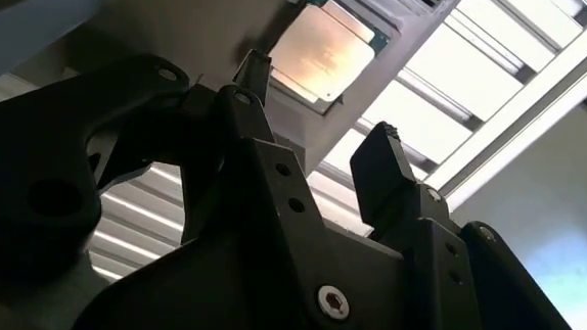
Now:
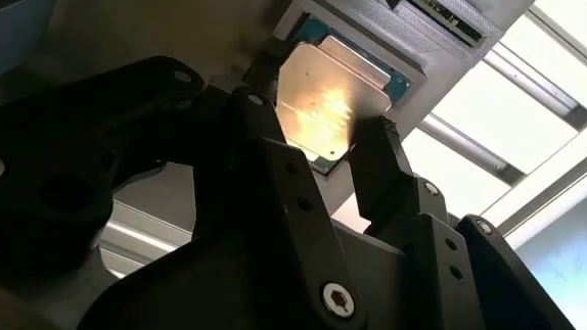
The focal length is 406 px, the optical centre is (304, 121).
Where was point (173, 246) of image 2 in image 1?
hidden
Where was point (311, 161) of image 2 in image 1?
[312, 100]
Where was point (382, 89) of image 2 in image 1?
[368, 43]
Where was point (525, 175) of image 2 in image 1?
[483, 122]
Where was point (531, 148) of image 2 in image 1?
[487, 99]
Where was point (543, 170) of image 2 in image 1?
[498, 118]
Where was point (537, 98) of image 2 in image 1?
[489, 56]
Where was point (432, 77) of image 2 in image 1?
[405, 34]
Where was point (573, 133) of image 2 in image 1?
[519, 86]
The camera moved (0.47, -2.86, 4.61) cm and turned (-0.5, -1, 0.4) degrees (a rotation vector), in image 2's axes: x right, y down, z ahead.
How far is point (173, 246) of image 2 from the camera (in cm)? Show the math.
Match in image 1: hidden, so can't triangulate
Depth: about 22.1 cm
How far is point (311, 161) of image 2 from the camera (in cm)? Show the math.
Match in image 1: (312, 100)
Lens distortion: small
With the camera's turn undone = (312, 100) rotated by (0.5, 1, -0.4) degrees = (319, 96)
Shift in y = 96 - 161 = -65 px
Pixels from centre = 96 - 121 = -25 px
Depth = (focal length * move down - pixels from centre * move ahead) / shift = (406 * (-2.86) - (-25) * 4.61) / (-65) = (-1161.16 - (-115.25)) / (-65) = -1045.91 / (-65) = 16.1 cm
